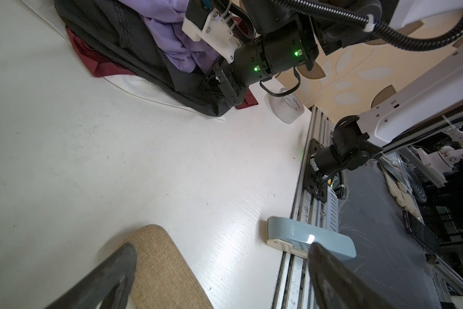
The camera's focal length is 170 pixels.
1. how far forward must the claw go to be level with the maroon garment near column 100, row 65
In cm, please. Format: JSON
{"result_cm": 27.8}
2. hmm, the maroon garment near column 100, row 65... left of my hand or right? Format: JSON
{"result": "left"}
